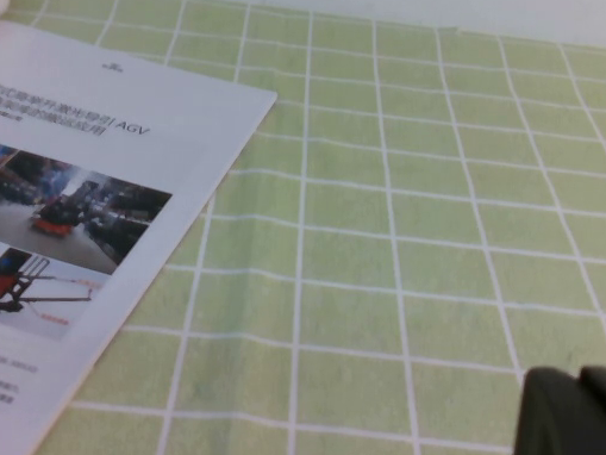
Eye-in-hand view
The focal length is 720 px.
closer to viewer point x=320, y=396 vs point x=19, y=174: Point x=320, y=396
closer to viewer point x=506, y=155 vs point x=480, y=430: Point x=480, y=430
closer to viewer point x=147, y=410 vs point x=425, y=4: Point x=147, y=410
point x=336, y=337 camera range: 309mm
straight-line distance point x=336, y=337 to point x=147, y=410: 85mm
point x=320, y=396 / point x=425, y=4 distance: 359mm
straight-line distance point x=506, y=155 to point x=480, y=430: 202mm
